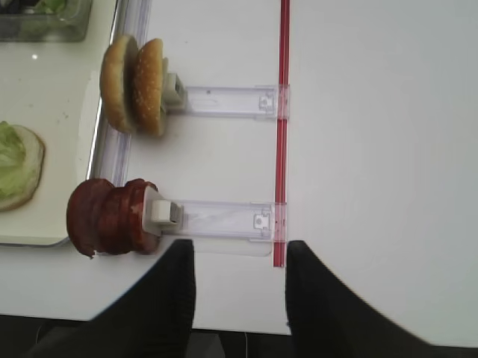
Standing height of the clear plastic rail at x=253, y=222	5.1 centimetres.
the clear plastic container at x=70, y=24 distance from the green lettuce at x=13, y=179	17.2 centimetres.
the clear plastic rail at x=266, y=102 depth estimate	38.6 centimetres.
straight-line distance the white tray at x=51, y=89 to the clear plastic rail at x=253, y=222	26.4 centimetres.
